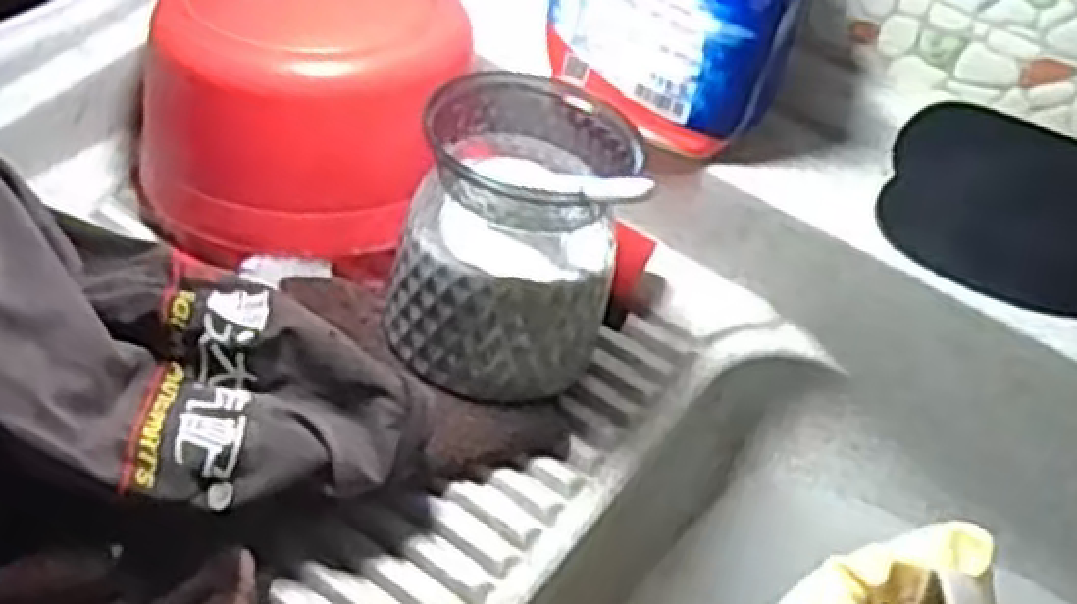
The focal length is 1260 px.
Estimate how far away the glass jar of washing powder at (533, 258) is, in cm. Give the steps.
Endpoints: (551, 79), (481, 402)
Actual span ~ 15.6 cm
Apparent span = sqrt((551 - 481)**2 + (402 - 79)**2) = 330 px
Depth = focal length * actual span / apparent span = 1260 * 15.6 / 330 = 59.6 cm
